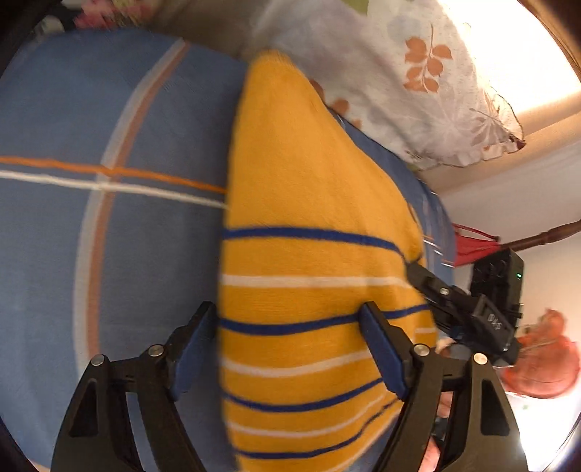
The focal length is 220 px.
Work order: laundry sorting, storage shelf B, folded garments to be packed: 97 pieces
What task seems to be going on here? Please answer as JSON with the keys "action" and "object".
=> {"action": "picking up or handling", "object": "yellow striped knit item"}
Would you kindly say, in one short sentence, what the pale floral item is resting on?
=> The pale floral item is resting on the blue cloth.
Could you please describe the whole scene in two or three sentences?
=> A black gripper is at a yellow knit item with dark blue and pale stripes, above a blue cloth crossed by orange-brown and white lines. A pale pillow-like object with a floral and leaf pattern lies at the top, and the right side shows a blurry, light-coloured area with some reddish things.
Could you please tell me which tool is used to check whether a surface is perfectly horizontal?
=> A spirit level
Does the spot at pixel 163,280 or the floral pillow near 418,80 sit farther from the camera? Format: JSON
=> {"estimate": "floral pillow near 418,80"}
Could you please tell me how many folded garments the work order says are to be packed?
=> 97 pieces
